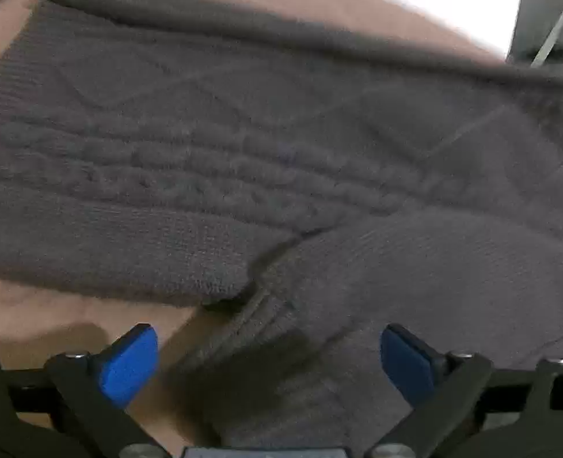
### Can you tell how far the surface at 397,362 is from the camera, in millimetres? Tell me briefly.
The surface at 397,362 appears at a camera distance of 126 millimetres.

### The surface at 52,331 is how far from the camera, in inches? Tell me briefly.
The camera sees the surface at 52,331 at a depth of 7.4 inches.

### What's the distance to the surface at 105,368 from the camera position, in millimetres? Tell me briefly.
From the viewpoint of this photo, the surface at 105,368 is 97 millimetres away.

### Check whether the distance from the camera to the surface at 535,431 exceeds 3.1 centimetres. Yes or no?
Yes

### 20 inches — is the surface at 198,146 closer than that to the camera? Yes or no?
Yes

